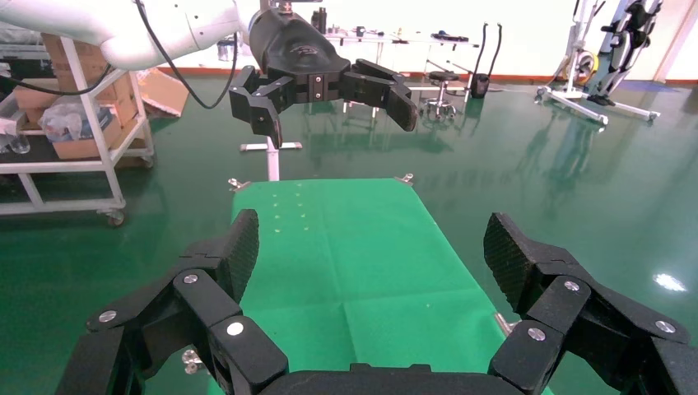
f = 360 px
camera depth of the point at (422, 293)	74.6 centimeters.
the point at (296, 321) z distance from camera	68.9 centimeters.
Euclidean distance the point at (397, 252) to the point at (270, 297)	30.6 centimeters.
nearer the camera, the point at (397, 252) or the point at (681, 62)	The point at (397, 252).
